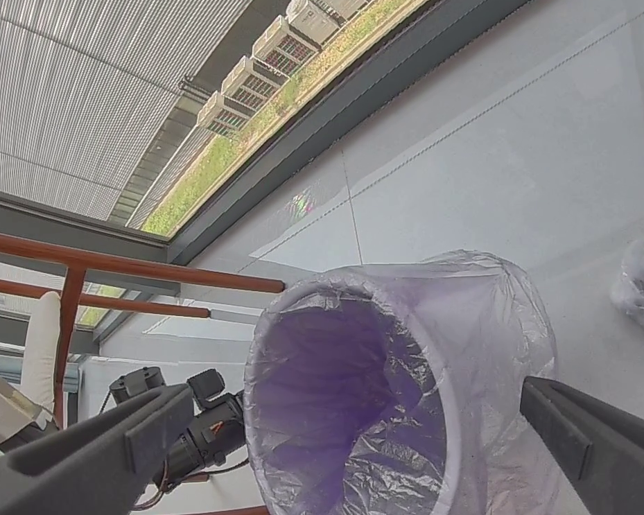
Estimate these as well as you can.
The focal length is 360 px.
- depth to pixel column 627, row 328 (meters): 0.28
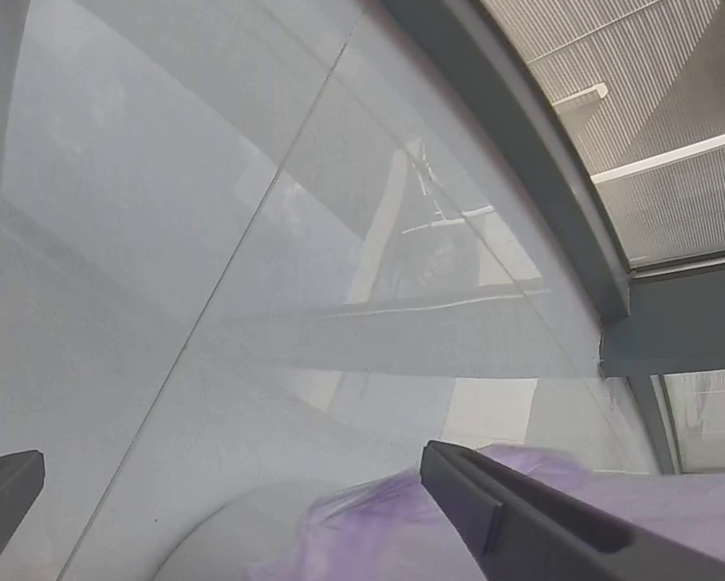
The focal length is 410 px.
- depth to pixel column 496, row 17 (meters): 0.39
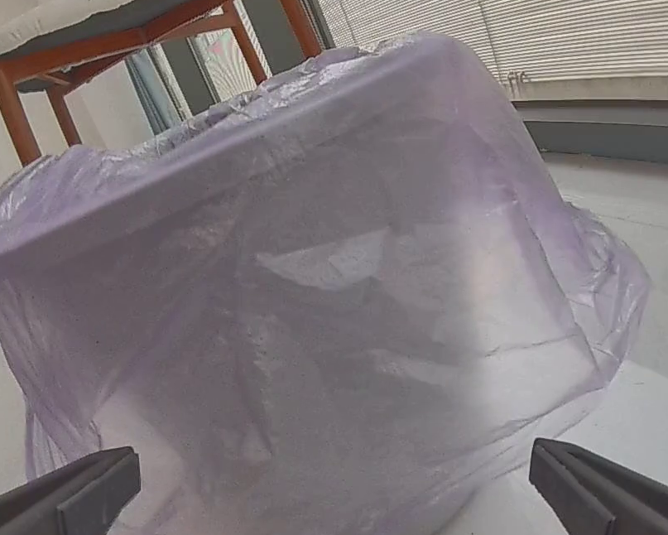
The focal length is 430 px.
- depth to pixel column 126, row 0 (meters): 0.40
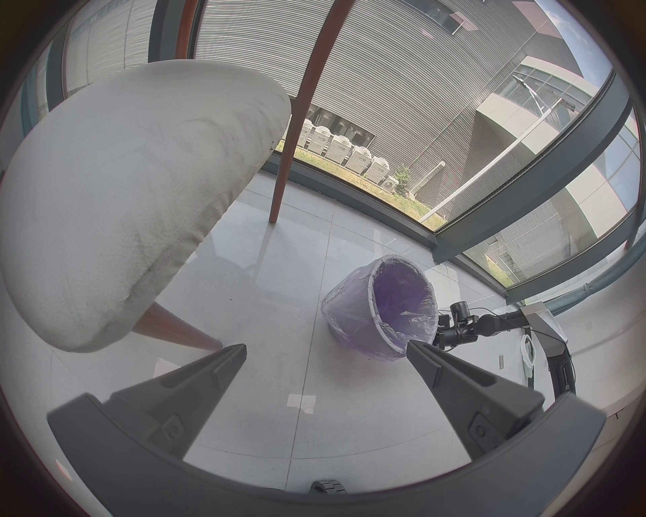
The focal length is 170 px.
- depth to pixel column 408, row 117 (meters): 0.45
